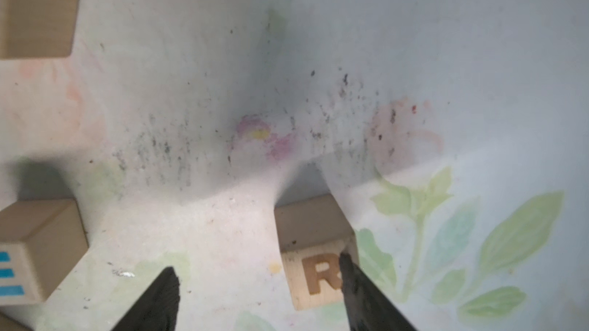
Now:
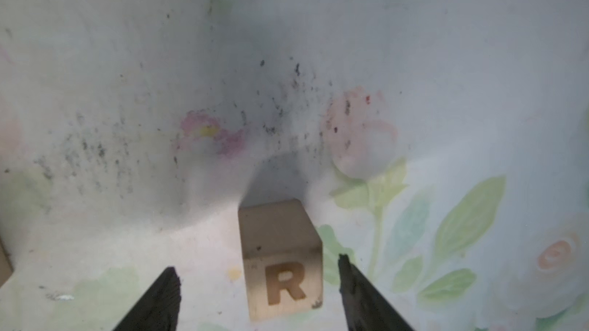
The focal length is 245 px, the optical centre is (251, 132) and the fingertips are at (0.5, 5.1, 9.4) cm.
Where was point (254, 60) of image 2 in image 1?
[305, 70]
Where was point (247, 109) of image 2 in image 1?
[296, 115]
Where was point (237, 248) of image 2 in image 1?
[276, 243]
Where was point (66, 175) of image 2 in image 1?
[136, 168]
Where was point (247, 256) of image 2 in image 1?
[283, 250]
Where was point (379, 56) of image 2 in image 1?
[427, 67]
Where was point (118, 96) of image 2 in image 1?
[184, 100]
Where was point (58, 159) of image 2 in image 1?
[132, 153]
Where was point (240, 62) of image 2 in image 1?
[293, 72]
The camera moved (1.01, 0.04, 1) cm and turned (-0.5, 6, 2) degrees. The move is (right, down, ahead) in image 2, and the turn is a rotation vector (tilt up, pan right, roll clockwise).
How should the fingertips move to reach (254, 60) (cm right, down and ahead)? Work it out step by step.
In image 1: (305, 70)
Lens distortion: small
With the camera's turn undone = (305, 70) rotated by (0.5, -6, -2) degrees = (277, 67)
Disparity in x = 277 - 254 = 23 px
Pixels from centre = 277 - 251 = 26 px
Depth = (focal length × move right - pixels from centre × move ahead) / disparity = (245 × 1.01 - 26 × 1) / 23 = (247.45 - 26) / 23 = 221.45 / 23 = 9.6 cm
Right of the camera = (x - centre x) × depth / focal length = (254 - 251) × 9.6 / 245 = 0.1 cm
Down from the camera = (y - centre y) × depth / focal length = (60 - 132) × 9.6 / 245 = -2.8 cm
Offset = (right, down, depth) - fingertips = (0.1, -2.8, 9.6) - (0.5, 5.1, 9.4) = (-0.4, -7.9, 0.2) cm
Is that point where the fingertips would close? no
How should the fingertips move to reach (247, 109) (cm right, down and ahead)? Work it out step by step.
In image 1: (296, 115)
Lens distortion: small
With the camera's turn undone = (296, 115) rotated by (0.5, -6, -2) degrees = (269, 112)
Disparity in x = 269 - 247 = 22 px
Pixels from centre = 269 - 251 = 18 px
Depth = (focal length × move right - pixels from centre × move ahead) / disparity = (245 × 1.01 - 18 × 1) / 22 = (247.45 - 18) / 22 = 229.45 / 22 = 10.4 cm
Right of the camera = (x - centre x) × depth / focal length = (247 - 251) × 10.4 / 245 = -0.2 cm
Down from the camera = (y - centre y) × depth / focal length = (109 - 132) × 10.4 / 245 = -1.0 cm
Offset = (right, down, depth) - fingertips = (-0.2, -1.0, 10.4) - (0.5, 5.1, 9.4) = (-0.7, -6.1, 1.0) cm
Is that point where the fingertips would close? no
